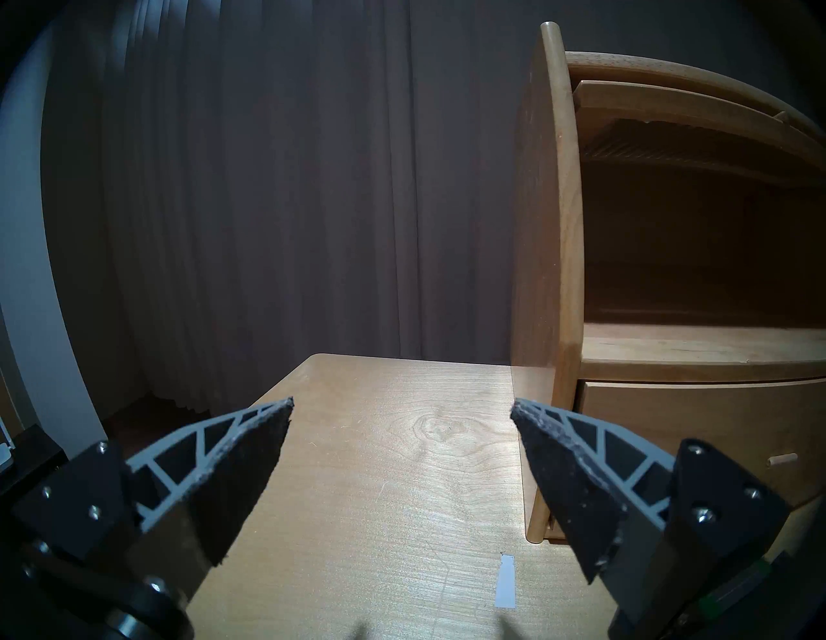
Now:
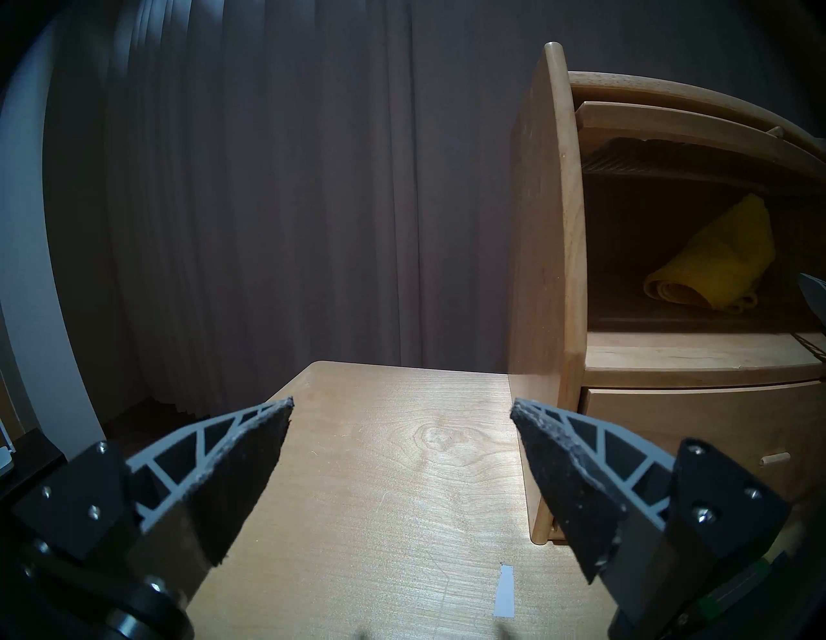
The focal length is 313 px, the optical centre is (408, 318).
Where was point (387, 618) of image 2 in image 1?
[387, 610]
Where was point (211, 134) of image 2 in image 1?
[208, 128]
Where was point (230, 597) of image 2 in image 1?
[228, 589]
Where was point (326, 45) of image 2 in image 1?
[322, 37]
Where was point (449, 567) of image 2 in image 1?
[449, 557]
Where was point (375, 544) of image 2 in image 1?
[374, 534]
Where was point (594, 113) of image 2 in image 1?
[593, 92]
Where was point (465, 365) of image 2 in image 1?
[465, 358]
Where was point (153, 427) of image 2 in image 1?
[154, 423]
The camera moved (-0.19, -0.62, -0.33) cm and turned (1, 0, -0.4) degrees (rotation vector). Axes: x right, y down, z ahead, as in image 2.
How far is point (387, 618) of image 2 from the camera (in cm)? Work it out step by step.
Match in image 1: (387, 610)
Lens distortion: too large to triangulate
Estimated depth ≈ 19.4 cm
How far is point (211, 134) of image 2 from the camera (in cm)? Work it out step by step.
Match in image 1: (208, 128)
Lens distortion: too large to triangulate
Estimated depth ≈ 112.5 cm
